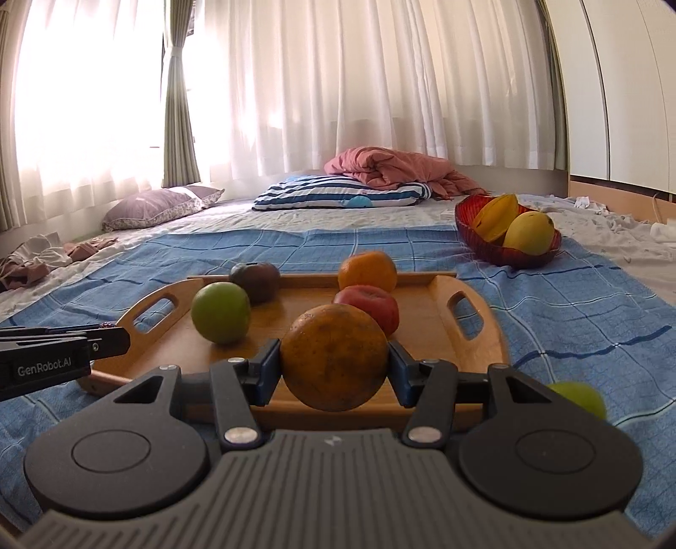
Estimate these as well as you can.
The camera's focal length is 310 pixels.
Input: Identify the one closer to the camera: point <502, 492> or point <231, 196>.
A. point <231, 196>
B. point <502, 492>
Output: B
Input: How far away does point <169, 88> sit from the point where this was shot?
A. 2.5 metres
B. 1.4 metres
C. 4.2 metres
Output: B
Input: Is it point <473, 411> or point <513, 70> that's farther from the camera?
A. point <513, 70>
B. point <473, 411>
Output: A
